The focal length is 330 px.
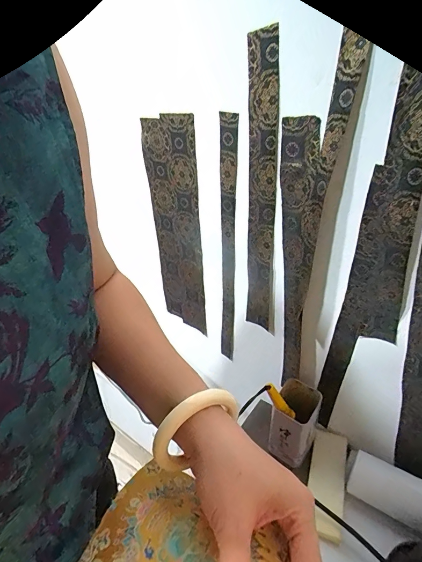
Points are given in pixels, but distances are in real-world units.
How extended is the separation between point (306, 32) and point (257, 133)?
0.375 feet

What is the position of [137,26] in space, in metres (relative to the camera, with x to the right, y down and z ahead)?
(-0.107, -0.369, 0.477)

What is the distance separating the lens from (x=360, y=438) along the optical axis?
1.715ft

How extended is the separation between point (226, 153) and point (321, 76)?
151 millimetres

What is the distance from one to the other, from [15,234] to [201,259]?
16.65 inches

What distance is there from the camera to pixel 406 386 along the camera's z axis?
1.472 ft

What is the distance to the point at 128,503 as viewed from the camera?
26.7cm

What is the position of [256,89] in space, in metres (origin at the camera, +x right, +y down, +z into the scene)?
(0.055, -0.232, 0.400)

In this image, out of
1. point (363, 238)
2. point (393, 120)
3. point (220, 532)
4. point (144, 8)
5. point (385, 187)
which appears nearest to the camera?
point (220, 532)

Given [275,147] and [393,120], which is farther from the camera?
[275,147]

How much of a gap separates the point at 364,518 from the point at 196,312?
41.2 centimetres

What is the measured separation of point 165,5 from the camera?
448 millimetres

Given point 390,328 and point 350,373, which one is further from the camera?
point 350,373

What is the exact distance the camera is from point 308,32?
368 mm

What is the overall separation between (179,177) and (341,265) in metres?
0.28

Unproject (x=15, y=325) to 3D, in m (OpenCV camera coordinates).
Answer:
(-0.101, 0.023, 0.171)

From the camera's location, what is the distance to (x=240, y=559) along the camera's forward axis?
205 mm

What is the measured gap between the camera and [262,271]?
50.6 cm

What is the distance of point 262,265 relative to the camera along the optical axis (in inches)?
19.75

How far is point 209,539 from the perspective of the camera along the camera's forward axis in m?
0.24

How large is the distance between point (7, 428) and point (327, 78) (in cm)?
40.9

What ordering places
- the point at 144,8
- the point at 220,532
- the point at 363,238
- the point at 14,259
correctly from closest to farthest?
the point at 14,259
the point at 220,532
the point at 363,238
the point at 144,8

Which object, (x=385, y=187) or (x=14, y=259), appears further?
(x=385, y=187)
